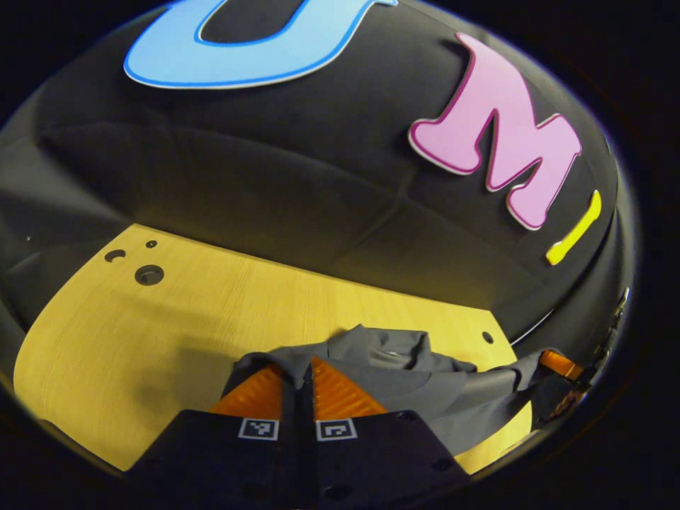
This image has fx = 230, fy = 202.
Which of these is closer to the viewer: the spot at x=445, y=218 or the pale yellow wooden tabletop near x=145, y=333?

the pale yellow wooden tabletop near x=145, y=333

What's the camera's distance to the spot at x=163, y=249? A rough figure will do. Don't use digits.

fourteen inches

What distance separates the black cloth back wall near x=244, y=185 from the camera? A rough figure will do. Don't use digits.

eleven inches

In this image, is the spot at x=281, y=410 over 2 inches away from the camera? (Y/N)

Y

At what distance from the camera does the spot at x=399, y=166 appear? A rough figure will do. Don't use digits.

ten inches

Between the spot at x=289, y=175 and the spot at x=409, y=224, which is nearer the lens?

the spot at x=289, y=175

Can you tell how far the spot at x=141, y=362 is from the camera? A rough figure will do. Don't use digits.

seven inches

Tell me how far it is between the spot at x=409, y=224 and the black cloth back wall near x=244, y=185. A rough figure will do. Don't use digits.

ten inches

